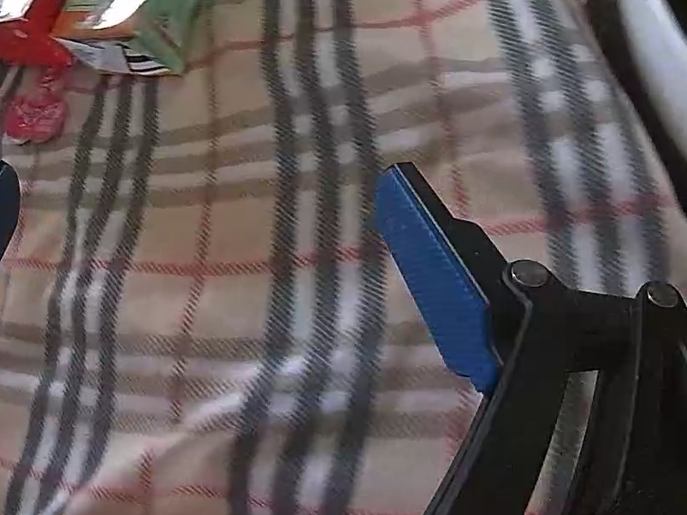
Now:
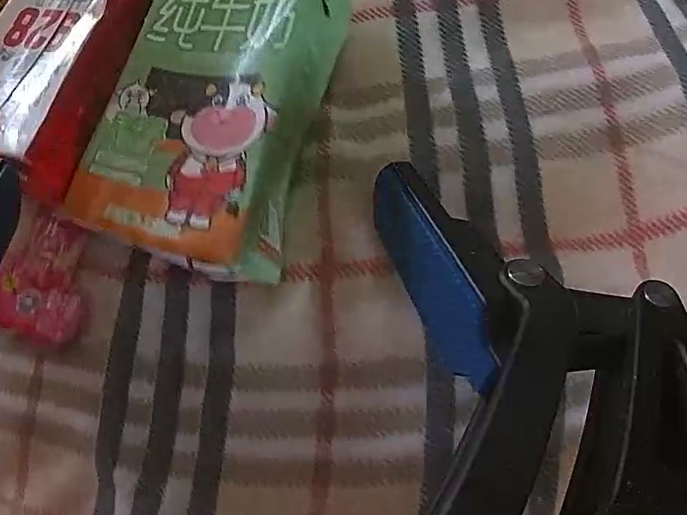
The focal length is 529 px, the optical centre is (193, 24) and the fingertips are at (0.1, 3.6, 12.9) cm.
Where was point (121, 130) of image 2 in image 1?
out of view
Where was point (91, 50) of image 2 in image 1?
out of view
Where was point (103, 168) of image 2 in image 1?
[75, 6]
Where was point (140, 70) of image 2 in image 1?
out of view
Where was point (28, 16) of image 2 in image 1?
out of view
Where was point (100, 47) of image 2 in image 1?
out of view
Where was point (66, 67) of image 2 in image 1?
out of view
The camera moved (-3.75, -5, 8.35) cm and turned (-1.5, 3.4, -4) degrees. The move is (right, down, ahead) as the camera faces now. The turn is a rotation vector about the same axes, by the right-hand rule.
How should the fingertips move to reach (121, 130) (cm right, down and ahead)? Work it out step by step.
Match in image 1: out of view, so can't triangulate
Depth ≈ 12.5 cm
Right of the camera = (x - centre x) · depth / focal length = (121 - 193) · 12.5 / 529 = -1.7 cm
Down from the camera = (y - centre y) · depth / focal length = (130 - 24) · 12.5 / 529 = 2.5 cm
Offset = (right, down, depth) - fingertips = (-1.7, 2.5, 12.5) - (0.1, 3.6, 12.9) = (-1.8, -1.1, -0.4) cm
Between the fingers? maybe
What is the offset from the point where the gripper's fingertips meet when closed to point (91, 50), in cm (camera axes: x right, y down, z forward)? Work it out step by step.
Match in image 1: out of view, so can't triangulate
Depth ≈ 13.5 cm
Right of the camera = (x - centre x) · depth / focal length = (91 - 193) · 13.5 / 529 = -2.6 cm
Down from the camera = (y - centre y) · depth / focal length = (50 - 24) · 13.5 / 529 = 0.7 cm
Offset = (right, down, depth) - fingertips = (-2.6, 0.7, 13.5) - (0.1, 3.6, 12.9) = (-2.7, -2.9, 0.6) cm
Between the fingers? no
